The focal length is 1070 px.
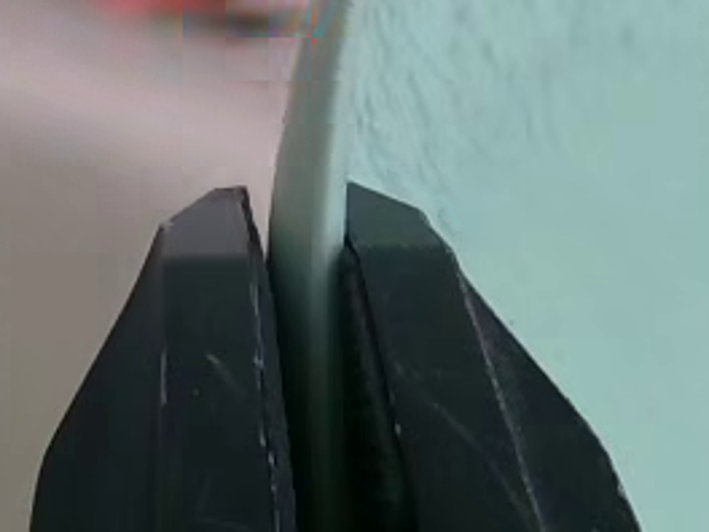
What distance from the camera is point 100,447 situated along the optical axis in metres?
0.066

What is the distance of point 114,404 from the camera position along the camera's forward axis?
68 mm

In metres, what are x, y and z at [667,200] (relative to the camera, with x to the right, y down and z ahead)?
(0.046, -0.010, 0.169)

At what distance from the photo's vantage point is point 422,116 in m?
0.131

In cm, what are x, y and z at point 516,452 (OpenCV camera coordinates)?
(1.0, 1.1, 6.9)

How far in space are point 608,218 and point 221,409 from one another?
102 mm

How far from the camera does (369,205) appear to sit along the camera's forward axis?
0.086m

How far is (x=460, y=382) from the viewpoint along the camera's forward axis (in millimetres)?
72

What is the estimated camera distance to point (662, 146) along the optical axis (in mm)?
170

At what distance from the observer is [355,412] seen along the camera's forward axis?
0.244 ft

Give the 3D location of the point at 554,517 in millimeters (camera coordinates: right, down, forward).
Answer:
(11, 15, 68)

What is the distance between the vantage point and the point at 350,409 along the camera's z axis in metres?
0.075

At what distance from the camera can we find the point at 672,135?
173 millimetres
